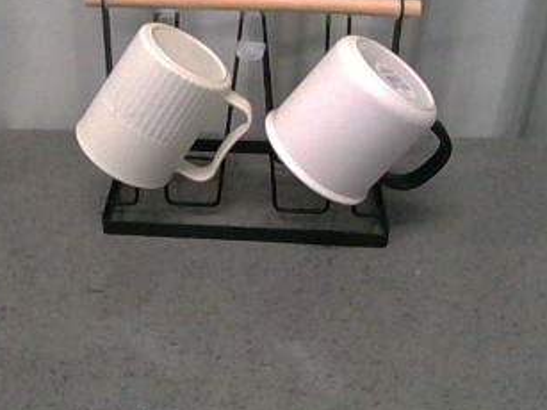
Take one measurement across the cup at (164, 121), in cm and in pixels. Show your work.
True size: about 11.4 cm
Endpoints: (124, 182), (211, 52)
Size in the image = sqrt((211 - 124)^2 + (182 - 52)^2) = 156 px
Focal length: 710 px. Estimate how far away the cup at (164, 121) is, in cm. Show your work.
Depth = focal length * true size / size in the image = 710 * 11.4 / 156 = 51.9 cm
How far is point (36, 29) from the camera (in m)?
0.663
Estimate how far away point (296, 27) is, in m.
0.594
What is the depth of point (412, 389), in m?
0.433
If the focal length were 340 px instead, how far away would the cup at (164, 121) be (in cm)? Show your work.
Depth = focal length * true size / size in the image = 340 * 11.4 / 156 = 24.8 cm
